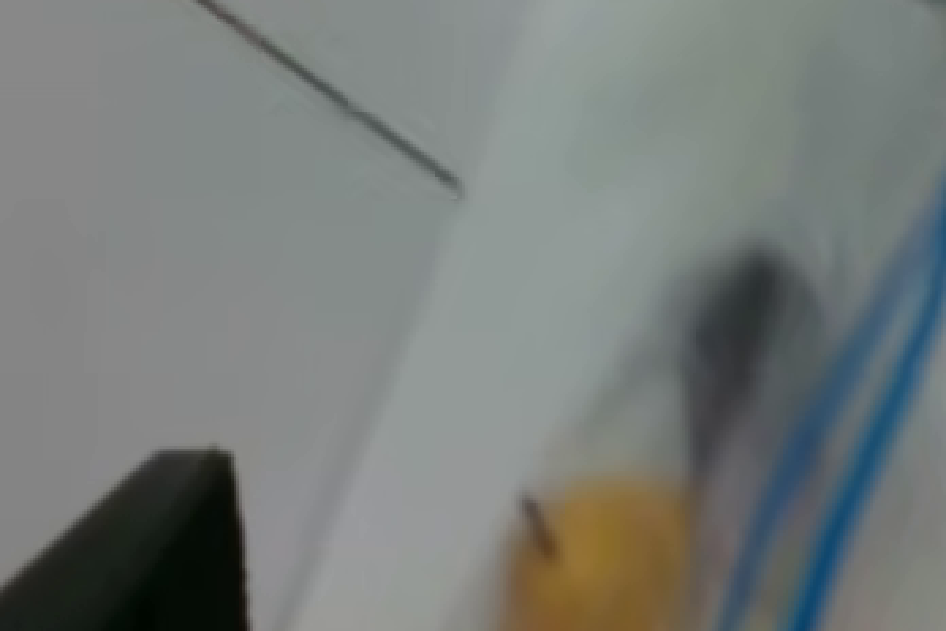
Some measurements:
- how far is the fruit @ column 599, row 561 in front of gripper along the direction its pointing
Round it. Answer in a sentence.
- Looking down the gripper's axis, the fingertips are behind the fruit @ column 599, row 561 by 11 in.
